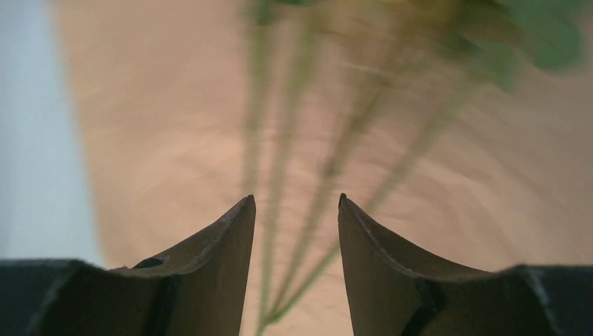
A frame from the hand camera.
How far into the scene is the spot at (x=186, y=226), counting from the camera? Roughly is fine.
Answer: Roughly 12 inches.
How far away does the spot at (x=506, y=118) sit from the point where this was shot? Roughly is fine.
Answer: Somewhere near 9 inches.
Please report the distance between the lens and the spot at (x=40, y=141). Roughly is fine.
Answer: Roughly 13 inches from the viewpoint.
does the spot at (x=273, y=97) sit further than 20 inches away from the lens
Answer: nope
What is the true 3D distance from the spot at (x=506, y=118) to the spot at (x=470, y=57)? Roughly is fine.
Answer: About 2 inches.
